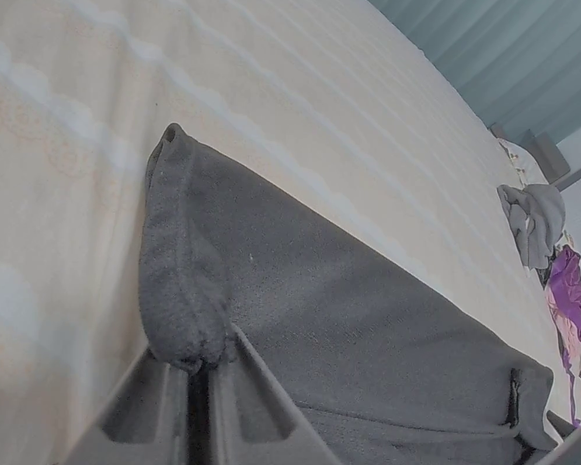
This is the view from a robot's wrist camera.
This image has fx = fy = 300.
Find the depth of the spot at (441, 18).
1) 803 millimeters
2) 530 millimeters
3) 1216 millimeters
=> 3
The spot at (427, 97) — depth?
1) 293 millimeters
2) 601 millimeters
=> 2
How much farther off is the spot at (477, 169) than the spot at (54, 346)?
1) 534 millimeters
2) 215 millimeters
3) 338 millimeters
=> 1
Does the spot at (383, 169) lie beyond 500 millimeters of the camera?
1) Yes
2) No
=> 2
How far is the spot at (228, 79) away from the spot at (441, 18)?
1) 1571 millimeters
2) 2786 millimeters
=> 1
